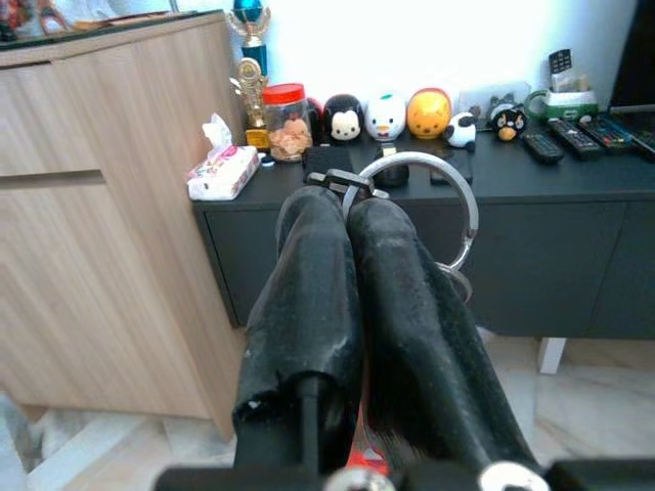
Tell me the distance from the viewpoint to pixel [564, 95]. Use a full sentence. Looking through the camera, pixel [564, 95] is about 92.1 cm away.
What distance separates the tissue pack at [222, 170] from the camera? Use a full sentence. In this image, the depth of the tissue pack at [222, 170] is roughly 80.9 cm.
Please estimate how far pixel [412, 249] lies from the tissue pack at [222, 170]. Use a full sentence. The real-world distance between pixel [412, 249] and the tissue pack at [222, 170] is approximately 78.1 cm.
Tell which is farther away: pixel [378, 46] or pixel [56, 214]. Use a full sentence. Of the pair pixel [378, 46] and pixel [56, 214], the one farther out is pixel [378, 46].
camera distance: pixel [631, 250] less than pixel [567, 462]? Write 1 for yes and 0 for no. 0
Along the optical axis, what's the offset from pixel [412, 249] to pixel [310, 163]? Use a full sentence. Pixel [310, 163] sits deeper in the scene than pixel [412, 249], by 79.3 cm.
How far do you reckon pixel [564, 95] is from pixel [56, 214]? Use a full sentence. Pixel [56, 214] lies at a distance from pixel [564, 95] of about 104.6 cm.
Between pixel [631, 250] and pixel [310, 163], what's the distance? Use a full sentence. The direct distance between pixel [631, 250] and pixel [310, 163] works out to 61.9 cm.
